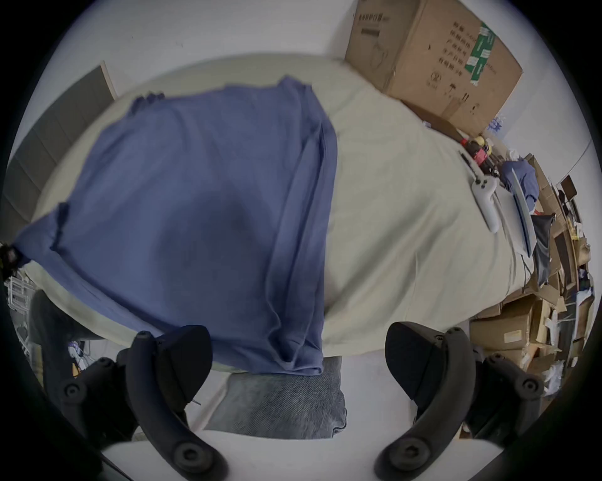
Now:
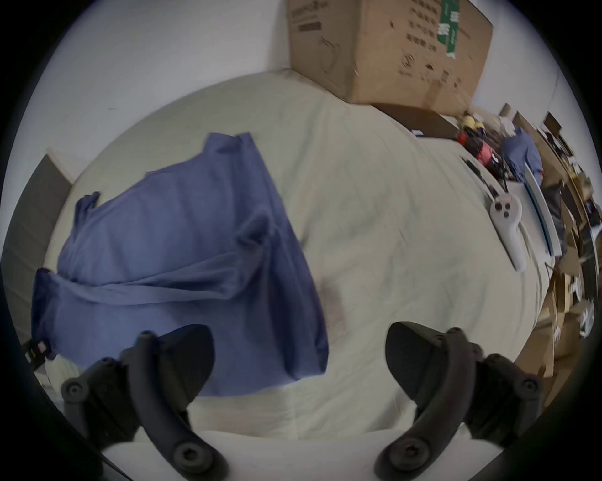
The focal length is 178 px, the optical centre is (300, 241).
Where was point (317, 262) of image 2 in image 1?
[343, 145]
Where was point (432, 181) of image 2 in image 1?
[426, 147]
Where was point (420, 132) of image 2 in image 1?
[429, 125]
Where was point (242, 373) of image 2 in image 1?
[280, 179]
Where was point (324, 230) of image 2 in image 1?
[350, 135]
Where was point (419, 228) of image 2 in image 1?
[410, 158]
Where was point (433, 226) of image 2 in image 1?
[419, 163]
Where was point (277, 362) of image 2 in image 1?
[308, 177]
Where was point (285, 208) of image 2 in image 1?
[328, 121]
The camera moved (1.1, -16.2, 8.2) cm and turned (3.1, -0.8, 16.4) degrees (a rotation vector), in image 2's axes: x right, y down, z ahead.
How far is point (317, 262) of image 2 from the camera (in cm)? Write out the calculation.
In image 1: (343, 145)
Lens distortion: too large to triangulate
Depth by eye ≈ 16.2 cm
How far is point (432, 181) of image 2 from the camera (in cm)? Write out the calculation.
In image 1: (426, 147)
Lens distortion: too large to triangulate
Depth by eye ≈ 21.0 cm
